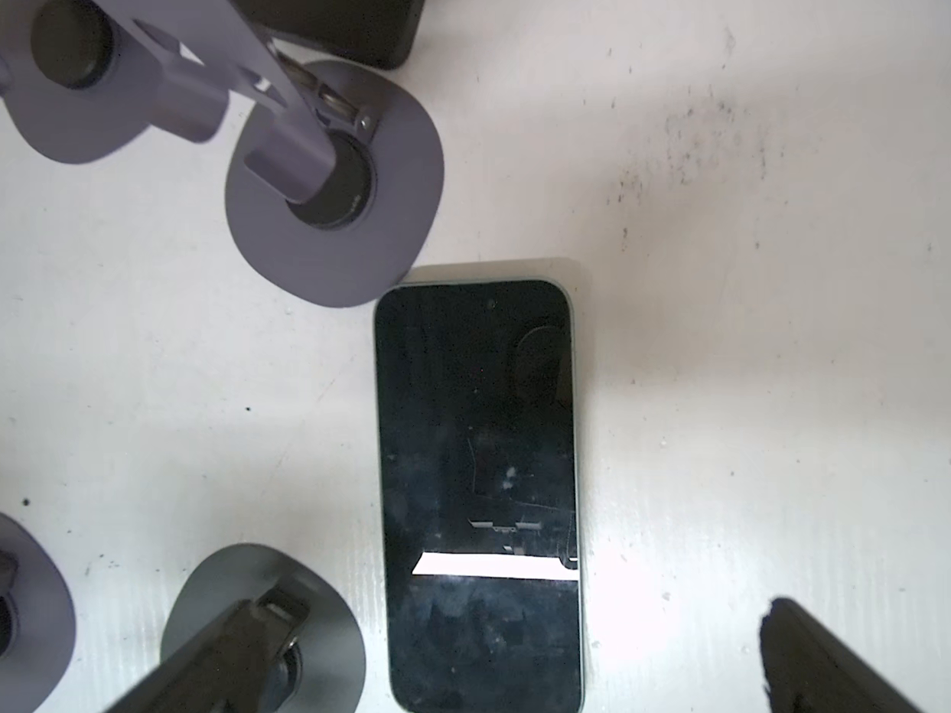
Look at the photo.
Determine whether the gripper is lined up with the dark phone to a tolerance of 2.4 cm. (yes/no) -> No.
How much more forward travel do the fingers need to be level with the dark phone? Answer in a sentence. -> In the gripper's forward direction, the gap from the tips to the dark phone measures 8.2 cm.
